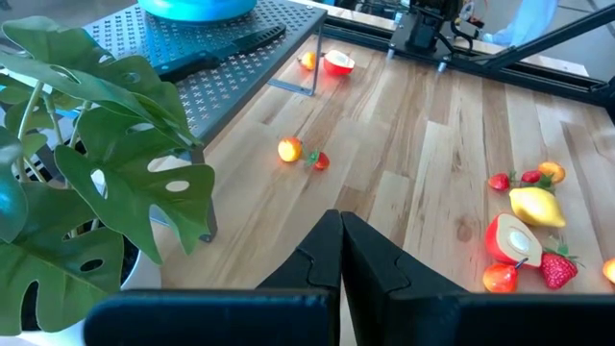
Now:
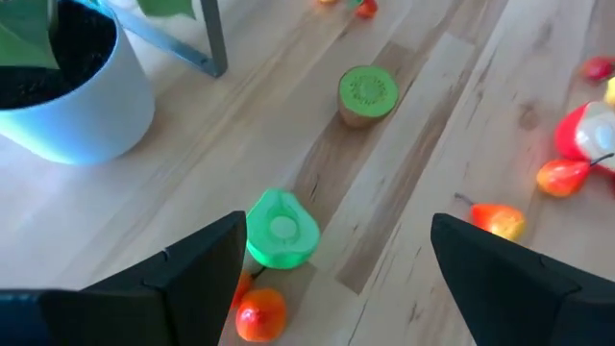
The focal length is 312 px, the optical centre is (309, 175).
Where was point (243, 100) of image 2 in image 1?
[234, 258]
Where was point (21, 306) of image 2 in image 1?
on the gripper
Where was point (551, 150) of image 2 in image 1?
[487, 256]
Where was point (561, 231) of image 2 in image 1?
hidden
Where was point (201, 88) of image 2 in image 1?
[197, 254]
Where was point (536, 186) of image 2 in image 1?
[485, 290]
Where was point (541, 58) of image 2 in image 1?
[459, 179]
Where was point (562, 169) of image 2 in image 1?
[498, 274]
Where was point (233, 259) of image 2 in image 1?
on the gripper
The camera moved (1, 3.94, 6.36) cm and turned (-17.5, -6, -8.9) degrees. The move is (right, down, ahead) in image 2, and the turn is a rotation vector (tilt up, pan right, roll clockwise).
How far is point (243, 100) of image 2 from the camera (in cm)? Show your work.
Match in image 1: (234, 258)
Lens distortion: small
Without the rotation = (234, 258) rotated by (17.5, 6, 8.9) degrees = (265, 151)
Parallax in y = 151 − 100 = 51 px
Pixels from centre = 151 − 175 = -24 px
Depth = (focal length × move down − pixels from centre × move ahead) / parallax = (312 × 3.94 − (-24) × 6.36) / 51 = (1229.28 − (-152.64)) / 51 = 1381.92 / 51 = 27.1 cm
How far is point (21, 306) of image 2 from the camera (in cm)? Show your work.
Match in image 1: it moves with the camera, so can't triangulate
Depth by eye ≈ 3.5 cm
